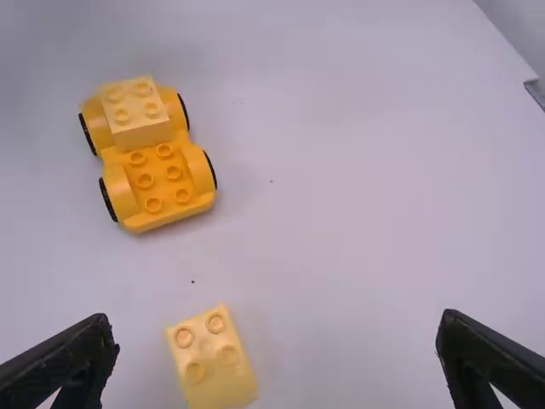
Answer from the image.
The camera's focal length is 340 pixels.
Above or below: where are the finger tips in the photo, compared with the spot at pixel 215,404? above
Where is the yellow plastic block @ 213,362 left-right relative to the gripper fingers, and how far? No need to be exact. left: 0.03m
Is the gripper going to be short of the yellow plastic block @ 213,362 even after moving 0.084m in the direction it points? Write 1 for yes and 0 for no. 0
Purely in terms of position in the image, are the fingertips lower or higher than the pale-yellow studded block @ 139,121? lower
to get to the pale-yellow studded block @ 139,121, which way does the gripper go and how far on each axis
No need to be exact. left: 0.07m, up: 0.04m and forward: 0.11m
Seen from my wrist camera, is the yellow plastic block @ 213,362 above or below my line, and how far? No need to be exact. down: 0.06m
